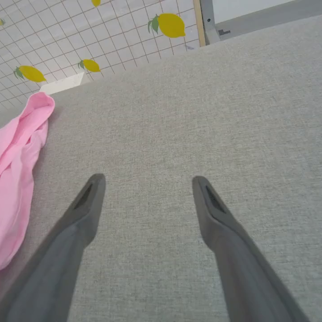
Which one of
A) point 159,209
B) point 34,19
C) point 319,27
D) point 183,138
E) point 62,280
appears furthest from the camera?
point 34,19

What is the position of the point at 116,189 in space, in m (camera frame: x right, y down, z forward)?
(-0.043, 0.028, 0.215)

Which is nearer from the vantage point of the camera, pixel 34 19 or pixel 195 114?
pixel 195 114

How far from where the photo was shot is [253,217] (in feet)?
0.562

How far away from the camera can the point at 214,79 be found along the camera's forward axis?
0.900ft

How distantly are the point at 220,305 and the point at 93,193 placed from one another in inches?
4.67

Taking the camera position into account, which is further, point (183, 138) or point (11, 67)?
point (11, 67)

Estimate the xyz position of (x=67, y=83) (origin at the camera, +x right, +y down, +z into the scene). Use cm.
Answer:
(-36.4, -30.6, 84.2)

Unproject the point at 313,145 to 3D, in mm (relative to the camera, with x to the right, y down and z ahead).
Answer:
(125, -13, 192)

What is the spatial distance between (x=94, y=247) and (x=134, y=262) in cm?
4.0

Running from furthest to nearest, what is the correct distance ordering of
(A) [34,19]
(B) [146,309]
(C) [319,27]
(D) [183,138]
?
(A) [34,19], (C) [319,27], (D) [183,138], (B) [146,309]

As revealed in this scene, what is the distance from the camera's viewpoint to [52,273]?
0.201 feet

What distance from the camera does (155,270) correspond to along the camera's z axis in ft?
0.549

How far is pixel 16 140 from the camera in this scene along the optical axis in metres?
0.278

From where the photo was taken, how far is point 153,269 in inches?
6.63

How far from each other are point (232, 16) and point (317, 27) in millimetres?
713

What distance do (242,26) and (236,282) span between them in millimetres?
1067

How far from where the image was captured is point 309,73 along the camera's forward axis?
0.239m

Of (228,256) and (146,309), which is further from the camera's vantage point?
(146,309)

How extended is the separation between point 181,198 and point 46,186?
156 mm

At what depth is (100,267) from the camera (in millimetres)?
179

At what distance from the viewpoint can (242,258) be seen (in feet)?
0.220

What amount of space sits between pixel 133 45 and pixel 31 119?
600 millimetres
